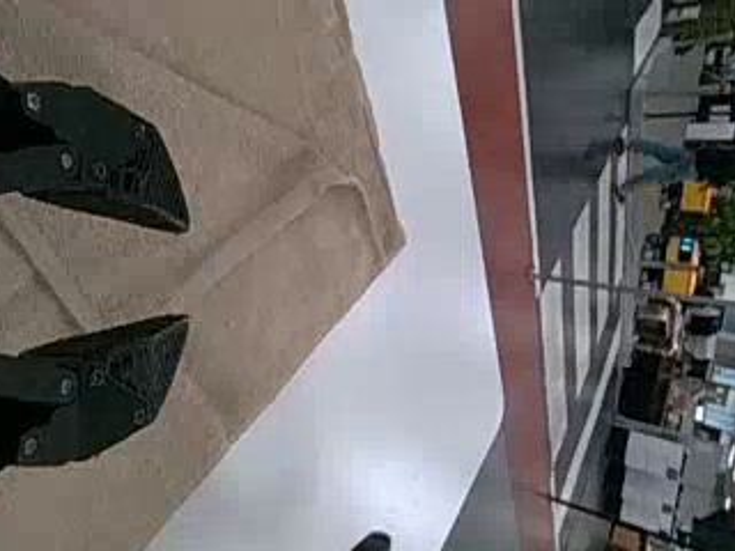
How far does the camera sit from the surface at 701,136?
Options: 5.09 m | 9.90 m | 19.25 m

9.90 m

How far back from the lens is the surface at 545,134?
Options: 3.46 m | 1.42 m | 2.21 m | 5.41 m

3.46 m

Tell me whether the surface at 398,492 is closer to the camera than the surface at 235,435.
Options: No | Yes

No

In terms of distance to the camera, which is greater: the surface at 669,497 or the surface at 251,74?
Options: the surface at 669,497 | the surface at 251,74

the surface at 669,497

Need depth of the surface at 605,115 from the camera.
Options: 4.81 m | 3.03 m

4.81 m

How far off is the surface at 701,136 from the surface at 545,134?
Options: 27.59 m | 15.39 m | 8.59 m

8.59 m

